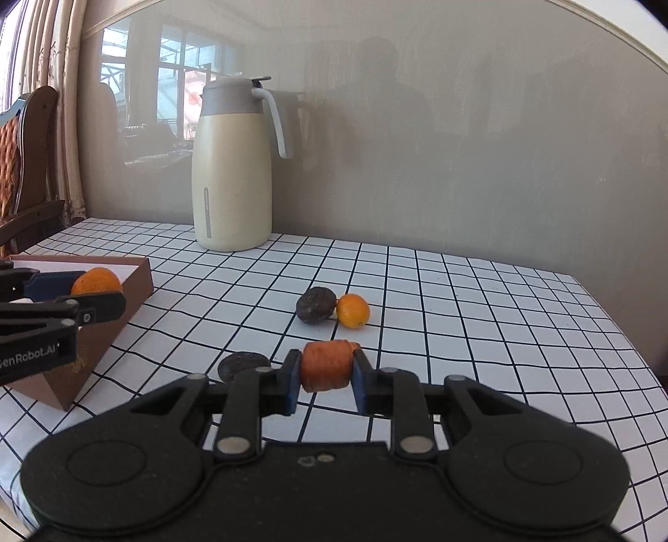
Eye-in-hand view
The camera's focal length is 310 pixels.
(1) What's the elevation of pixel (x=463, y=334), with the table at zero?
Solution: ~0mm
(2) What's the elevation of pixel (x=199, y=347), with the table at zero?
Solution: ~0mm
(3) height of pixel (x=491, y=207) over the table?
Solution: ~93mm
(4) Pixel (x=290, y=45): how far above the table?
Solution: ~356mm
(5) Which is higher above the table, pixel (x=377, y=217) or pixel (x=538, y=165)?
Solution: pixel (x=538, y=165)
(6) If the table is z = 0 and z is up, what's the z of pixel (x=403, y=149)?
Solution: ~167mm
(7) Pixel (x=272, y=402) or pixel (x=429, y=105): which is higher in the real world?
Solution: pixel (x=429, y=105)
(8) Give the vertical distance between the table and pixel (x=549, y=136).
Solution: ~250mm
